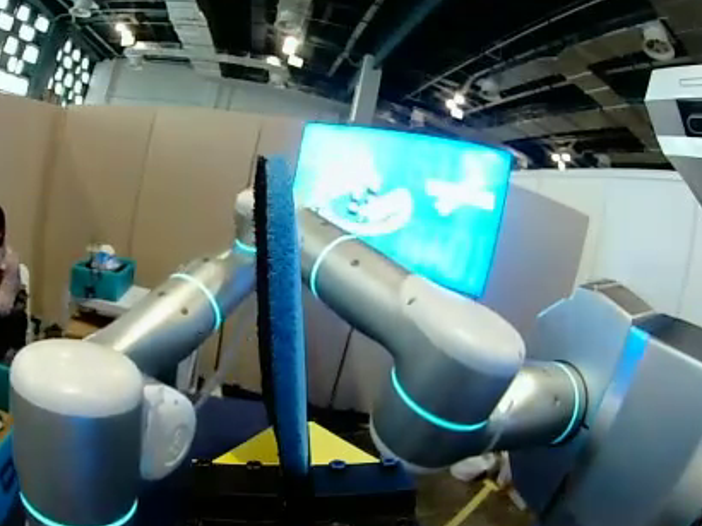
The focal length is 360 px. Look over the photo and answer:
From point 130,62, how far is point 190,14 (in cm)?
261.2

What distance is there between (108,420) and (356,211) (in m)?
1.601

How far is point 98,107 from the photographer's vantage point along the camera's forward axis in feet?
6.524

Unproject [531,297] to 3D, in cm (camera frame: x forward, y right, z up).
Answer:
(226.1, 124.7, -21.3)

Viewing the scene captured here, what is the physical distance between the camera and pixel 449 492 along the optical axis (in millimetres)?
1842

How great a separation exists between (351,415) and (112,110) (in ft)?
9.248

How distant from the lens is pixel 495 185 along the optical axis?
55.35 inches

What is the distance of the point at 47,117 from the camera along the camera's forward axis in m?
1.834

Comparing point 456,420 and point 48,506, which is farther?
point 456,420

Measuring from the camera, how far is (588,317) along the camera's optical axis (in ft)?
1.462

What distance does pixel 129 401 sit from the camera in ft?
0.580

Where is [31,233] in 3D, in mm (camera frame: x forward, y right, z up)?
(1916, -2348, 269)

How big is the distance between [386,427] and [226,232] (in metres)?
2.027

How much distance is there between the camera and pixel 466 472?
6.544 feet

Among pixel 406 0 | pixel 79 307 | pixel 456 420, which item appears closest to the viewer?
pixel 456 420

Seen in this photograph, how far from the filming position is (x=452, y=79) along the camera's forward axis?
17.232ft

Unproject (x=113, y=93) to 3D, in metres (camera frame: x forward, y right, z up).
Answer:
(5.336, -4.406, 3.413)

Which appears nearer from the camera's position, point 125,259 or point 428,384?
point 428,384

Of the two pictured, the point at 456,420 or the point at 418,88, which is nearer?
the point at 456,420

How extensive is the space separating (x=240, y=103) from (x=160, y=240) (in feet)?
15.902

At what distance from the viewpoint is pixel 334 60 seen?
563.8 centimetres

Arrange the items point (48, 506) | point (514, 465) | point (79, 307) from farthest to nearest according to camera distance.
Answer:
point (79, 307) → point (514, 465) → point (48, 506)

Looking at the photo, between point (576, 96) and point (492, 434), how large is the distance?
5663 millimetres
